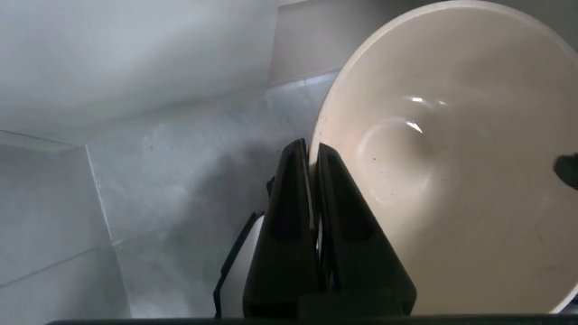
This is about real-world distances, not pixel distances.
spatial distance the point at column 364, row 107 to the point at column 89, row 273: 0.64 m.
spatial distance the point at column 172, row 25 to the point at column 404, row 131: 0.26 m.
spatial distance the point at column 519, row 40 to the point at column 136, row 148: 0.72 m.
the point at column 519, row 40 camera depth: 0.13 m.
